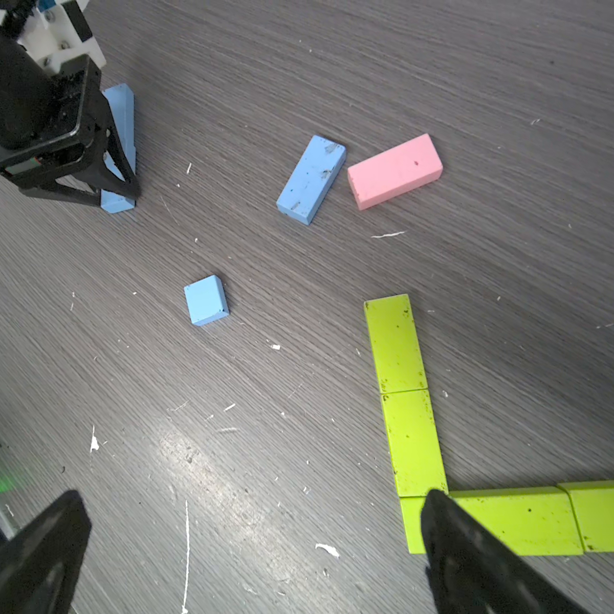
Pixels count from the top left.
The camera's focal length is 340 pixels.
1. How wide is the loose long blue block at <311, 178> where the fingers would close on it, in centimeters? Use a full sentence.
The width across the loose long blue block at <311, 178> works out to 3 cm.
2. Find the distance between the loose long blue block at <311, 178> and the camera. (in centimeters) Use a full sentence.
The range from the camera to the loose long blue block at <311, 178> is 27 cm.
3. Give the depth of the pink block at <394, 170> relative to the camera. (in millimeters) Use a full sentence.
In camera coordinates, the pink block at <394, 170> has a depth of 250 mm.
